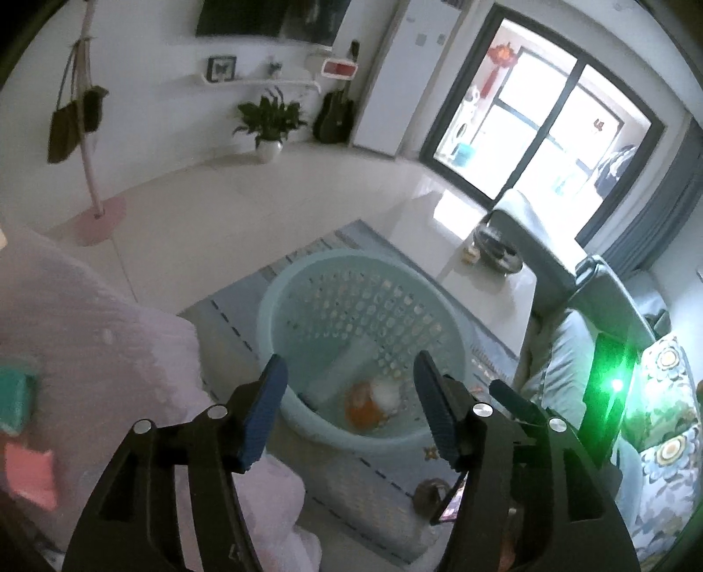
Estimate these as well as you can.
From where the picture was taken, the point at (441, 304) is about 368 millimetres away.
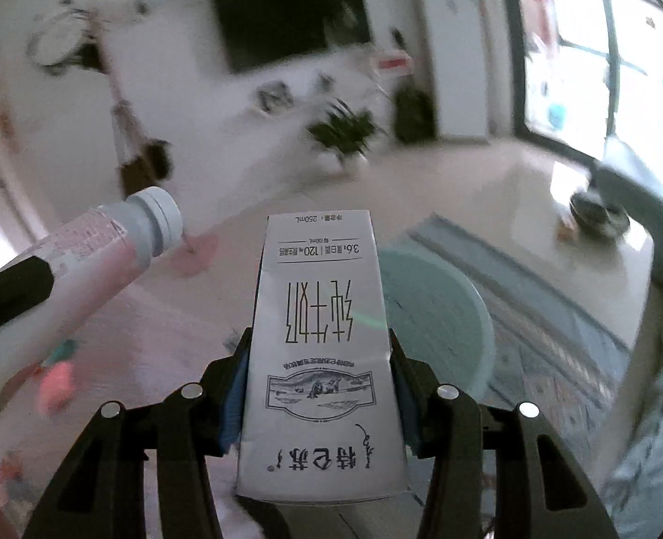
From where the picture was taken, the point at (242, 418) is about 83 millimetres away.
